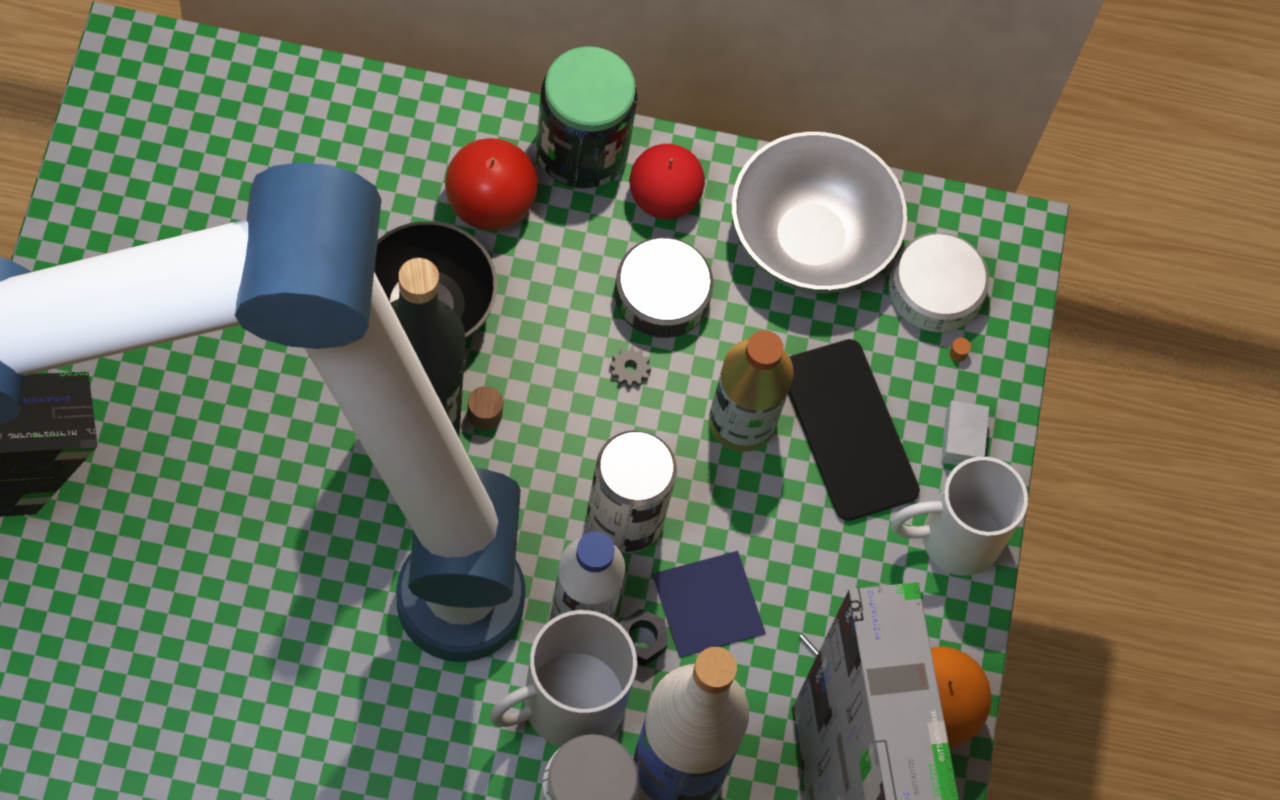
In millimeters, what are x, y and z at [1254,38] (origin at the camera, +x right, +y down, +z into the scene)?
(763, -449, 3337)

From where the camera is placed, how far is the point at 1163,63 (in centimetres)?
331.1

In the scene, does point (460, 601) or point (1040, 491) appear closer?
point (460, 601)

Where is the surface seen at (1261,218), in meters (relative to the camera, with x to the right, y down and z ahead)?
(0.749, -0.219, 3.238)

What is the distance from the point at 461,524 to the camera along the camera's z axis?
6.567 feet

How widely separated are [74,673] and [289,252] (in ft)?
2.327

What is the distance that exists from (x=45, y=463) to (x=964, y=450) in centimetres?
78.2

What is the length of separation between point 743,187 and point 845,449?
0.253 m

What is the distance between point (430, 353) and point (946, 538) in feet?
1.535

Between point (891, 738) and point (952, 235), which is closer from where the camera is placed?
point (891, 738)

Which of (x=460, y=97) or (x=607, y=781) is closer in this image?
(x=607, y=781)

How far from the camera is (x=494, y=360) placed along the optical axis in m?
2.333

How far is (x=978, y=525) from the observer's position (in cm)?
230.7

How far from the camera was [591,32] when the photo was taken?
278.9 centimetres

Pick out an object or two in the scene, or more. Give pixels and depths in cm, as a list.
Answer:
- can [938,282]: 235.9 cm
- cylinder [485,408]: 228.6 cm

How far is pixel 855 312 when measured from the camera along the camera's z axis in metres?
2.380

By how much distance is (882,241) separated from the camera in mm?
2386

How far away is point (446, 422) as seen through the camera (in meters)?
1.893
